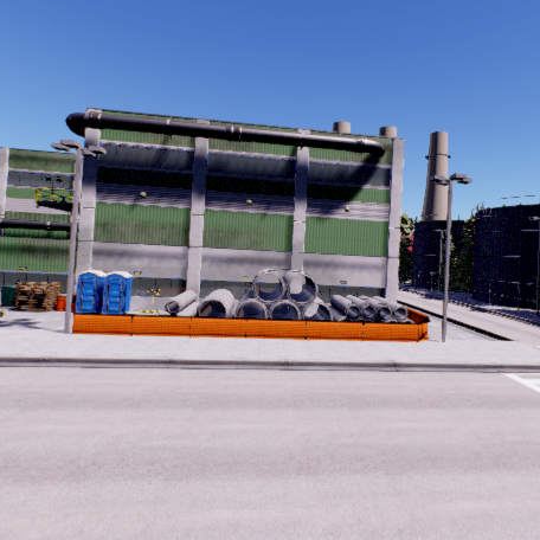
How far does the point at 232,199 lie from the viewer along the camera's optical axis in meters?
30.3

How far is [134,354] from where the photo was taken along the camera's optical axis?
17.7 metres

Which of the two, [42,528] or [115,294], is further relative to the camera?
[115,294]

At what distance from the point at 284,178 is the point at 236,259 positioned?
7.64m

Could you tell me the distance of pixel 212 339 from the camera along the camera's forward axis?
830 inches

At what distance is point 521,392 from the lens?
568 inches

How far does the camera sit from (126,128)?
2848 cm

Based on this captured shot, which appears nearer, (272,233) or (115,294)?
(115,294)

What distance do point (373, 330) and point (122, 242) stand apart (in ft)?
65.7

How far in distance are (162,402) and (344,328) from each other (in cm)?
1145

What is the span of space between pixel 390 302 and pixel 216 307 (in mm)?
13418

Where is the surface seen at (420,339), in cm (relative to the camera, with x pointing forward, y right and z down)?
(2202, 906, 409)

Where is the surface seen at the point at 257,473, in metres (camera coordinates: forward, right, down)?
(9.06, -0.23, 4.60)

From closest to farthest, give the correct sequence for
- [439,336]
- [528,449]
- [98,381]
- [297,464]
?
[297,464] < [528,449] < [98,381] < [439,336]

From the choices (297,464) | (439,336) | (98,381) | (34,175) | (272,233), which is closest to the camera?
(297,464)

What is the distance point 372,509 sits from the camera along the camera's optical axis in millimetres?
7743

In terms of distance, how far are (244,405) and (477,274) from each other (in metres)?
46.2

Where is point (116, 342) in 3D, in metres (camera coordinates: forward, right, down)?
(19.77, -7.35, 3.47)

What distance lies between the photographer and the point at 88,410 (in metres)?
12.5

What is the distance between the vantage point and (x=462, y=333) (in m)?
27.2

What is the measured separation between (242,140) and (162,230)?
9.26 meters

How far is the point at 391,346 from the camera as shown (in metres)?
20.5
